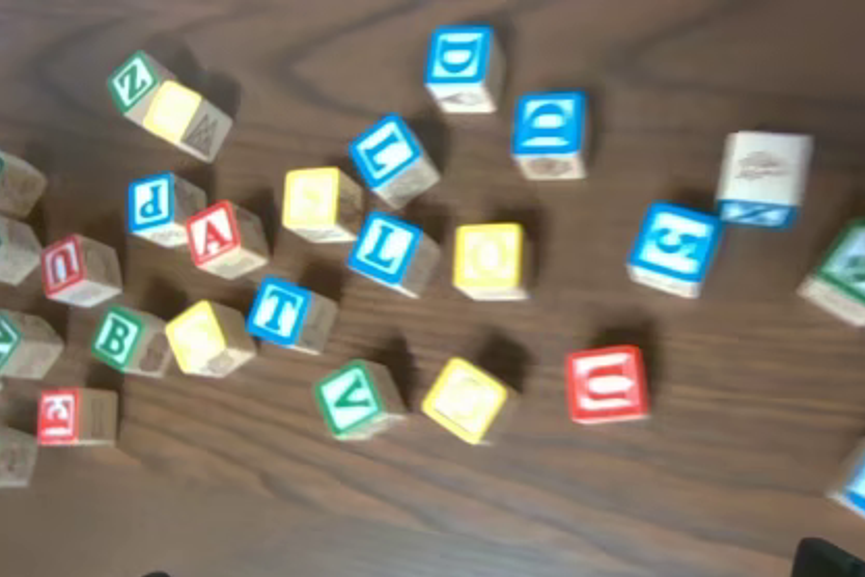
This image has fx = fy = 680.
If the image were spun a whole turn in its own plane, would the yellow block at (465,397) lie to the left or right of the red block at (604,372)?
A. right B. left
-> B
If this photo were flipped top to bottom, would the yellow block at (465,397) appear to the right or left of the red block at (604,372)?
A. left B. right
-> A
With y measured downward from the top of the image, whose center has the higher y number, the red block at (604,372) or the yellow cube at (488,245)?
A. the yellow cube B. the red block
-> B
